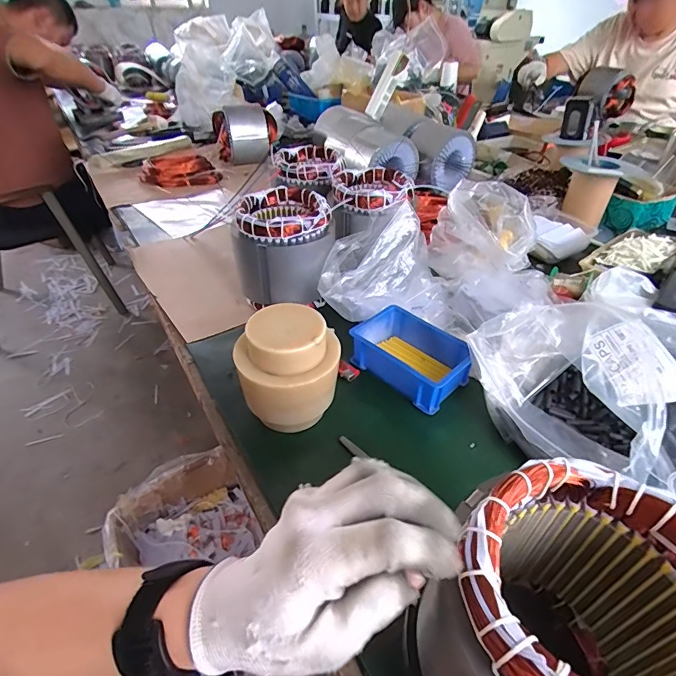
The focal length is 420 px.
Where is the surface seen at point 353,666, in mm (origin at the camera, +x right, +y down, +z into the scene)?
(12, 251, 322)

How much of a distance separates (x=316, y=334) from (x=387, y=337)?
0.686 feet

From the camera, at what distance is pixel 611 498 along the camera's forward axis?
10.11 inches

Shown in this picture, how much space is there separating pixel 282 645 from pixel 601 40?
7.855ft

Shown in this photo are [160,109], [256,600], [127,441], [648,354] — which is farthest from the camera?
[160,109]

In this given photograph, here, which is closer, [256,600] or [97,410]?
[256,600]

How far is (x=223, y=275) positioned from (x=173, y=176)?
1.773 feet

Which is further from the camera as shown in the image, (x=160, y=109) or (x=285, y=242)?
(x=160, y=109)

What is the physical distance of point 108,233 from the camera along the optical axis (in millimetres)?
2402

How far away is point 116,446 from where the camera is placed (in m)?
1.465

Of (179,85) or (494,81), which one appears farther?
(494,81)

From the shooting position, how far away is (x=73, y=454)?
1441 mm

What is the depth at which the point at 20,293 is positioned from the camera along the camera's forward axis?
2.161 metres

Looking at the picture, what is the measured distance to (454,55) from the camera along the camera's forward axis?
2.288m

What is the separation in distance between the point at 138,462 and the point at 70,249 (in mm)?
1601

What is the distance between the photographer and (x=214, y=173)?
1.188m

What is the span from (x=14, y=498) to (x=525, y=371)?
5.222ft

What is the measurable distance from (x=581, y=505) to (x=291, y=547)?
19.2 cm

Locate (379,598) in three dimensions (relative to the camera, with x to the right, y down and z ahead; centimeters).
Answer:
(1.8, 11.7, 18.8)

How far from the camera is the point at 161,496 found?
1029 mm

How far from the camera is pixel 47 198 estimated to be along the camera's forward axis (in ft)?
5.081

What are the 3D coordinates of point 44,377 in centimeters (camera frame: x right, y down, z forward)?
(-116.6, 15.6, 167.6)

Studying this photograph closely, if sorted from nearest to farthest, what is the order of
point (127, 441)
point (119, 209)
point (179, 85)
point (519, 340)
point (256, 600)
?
point (256, 600) < point (519, 340) < point (119, 209) < point (127, 441) < point (179, 85)
